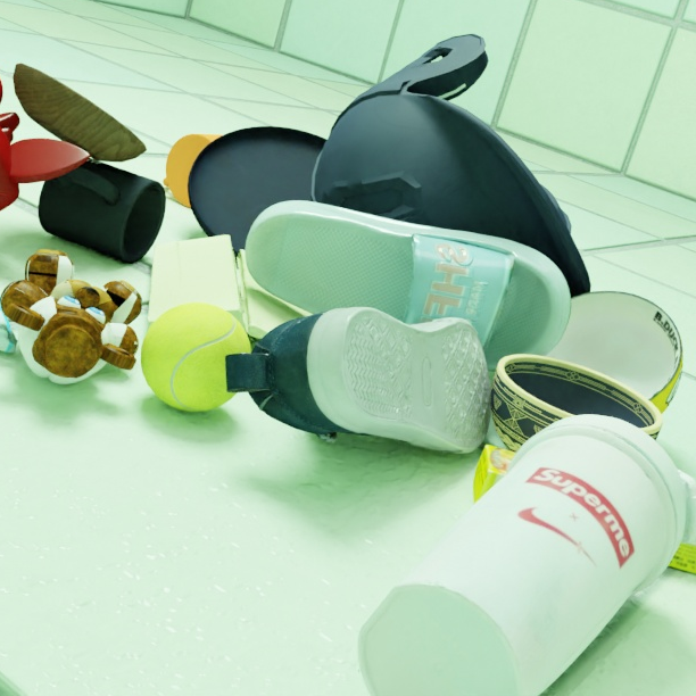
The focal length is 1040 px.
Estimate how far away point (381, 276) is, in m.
0.722
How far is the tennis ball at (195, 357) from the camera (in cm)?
62.5
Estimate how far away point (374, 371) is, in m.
0.609
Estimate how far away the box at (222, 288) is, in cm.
80.4
